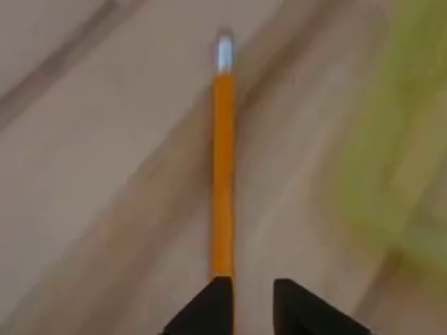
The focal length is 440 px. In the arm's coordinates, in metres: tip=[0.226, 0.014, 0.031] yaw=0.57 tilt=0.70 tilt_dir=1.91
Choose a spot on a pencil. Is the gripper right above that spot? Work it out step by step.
Pencil: at (224, 169)
Where the gripper would land: (224, 323)
Offset right in the picture ≈ -0.001 m
Offset up in the picture ≈ 0.054 m
Picture right, in the arm's axes = (cos(yaw), sin(yaw)) = (cos(0.57), sin(0.57)) = (0.842, 0.540)
Picture up, in the arm's axes = (-sin(yaw), cos(yaw)) = (-0.540, 0.842)
Move = offset right * picture right + offset up * picture up = -0.001 * (0.842, 0.540) + 0.054 * (-0.540, 0.842) = (-0.030, 0.045) m
New position = tip + move = (0.226, 0.014) + (-0.030, 0.045) = (0.196, 0.059) m
Length of the move = sqrt((-0.030)^2 + 0.045^2) = 0.054 m
Lined up (within 0.02 m)? 0.054 >= 0.02, so no
